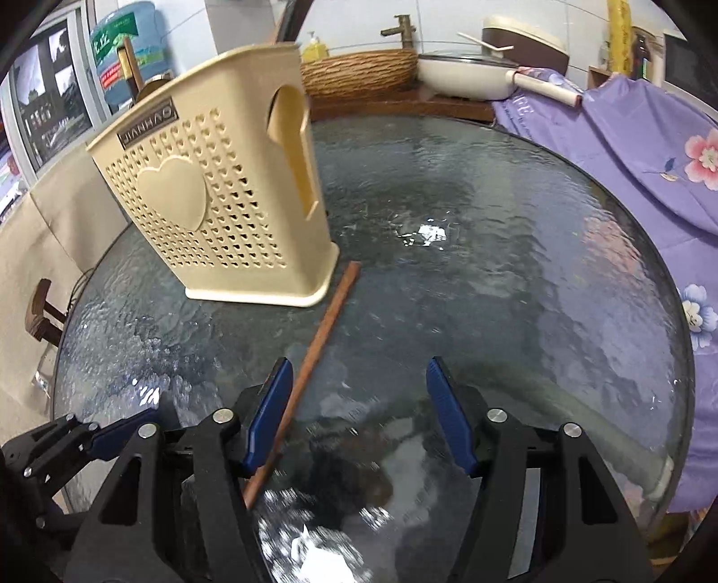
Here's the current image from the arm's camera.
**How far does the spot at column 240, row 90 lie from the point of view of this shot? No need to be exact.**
0.08 m

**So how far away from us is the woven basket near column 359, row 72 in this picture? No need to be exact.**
0.56 m

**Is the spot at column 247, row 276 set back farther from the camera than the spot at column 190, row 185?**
yes

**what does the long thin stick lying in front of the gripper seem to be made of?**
wood

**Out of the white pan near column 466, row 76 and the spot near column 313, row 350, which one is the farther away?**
the white pan

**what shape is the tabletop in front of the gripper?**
round

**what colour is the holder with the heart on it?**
cream / pale yellow

